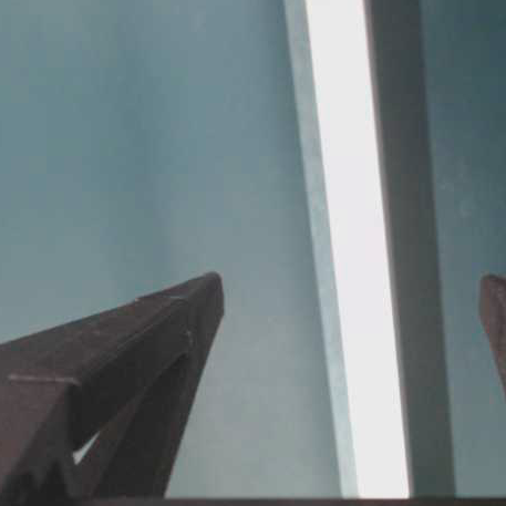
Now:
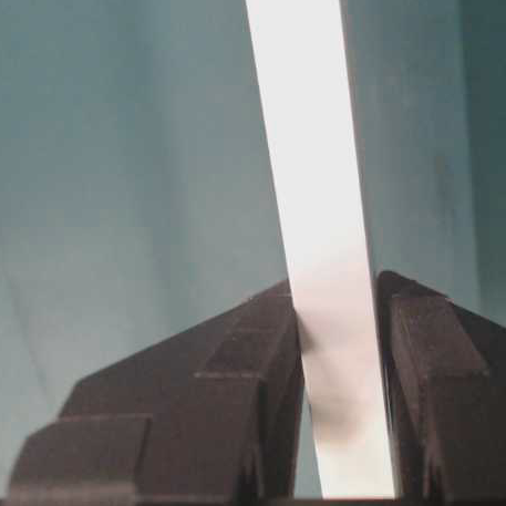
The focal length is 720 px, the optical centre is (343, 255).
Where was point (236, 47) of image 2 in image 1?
[261, 134]
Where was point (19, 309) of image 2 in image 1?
out of view
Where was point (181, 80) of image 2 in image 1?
[189, 173]
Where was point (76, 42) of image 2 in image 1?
[62, 125]
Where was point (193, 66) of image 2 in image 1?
[205, 157]
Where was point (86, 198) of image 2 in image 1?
[65, 317]
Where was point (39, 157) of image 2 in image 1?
[8, 265]
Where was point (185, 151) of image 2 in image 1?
[191, 261]
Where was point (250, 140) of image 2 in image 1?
[274, 249]
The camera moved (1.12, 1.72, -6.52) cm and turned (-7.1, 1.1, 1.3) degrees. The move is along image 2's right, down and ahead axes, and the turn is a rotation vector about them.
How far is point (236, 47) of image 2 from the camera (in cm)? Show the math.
In image 1: (261, 134)
Lens distortion: small
Corrected for the turn = (261, 134) rotated by (7.1, -1.1, -1.3) degrees = (241, 42)
Parallax in x = 241 - 236 = 5 px, too small to triangulate
Estimated depth ≈ 28.1 cm
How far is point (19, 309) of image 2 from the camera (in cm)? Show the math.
In image 1: out of view, so can't triangulate
Estimated depth ≈ 33.2 cm
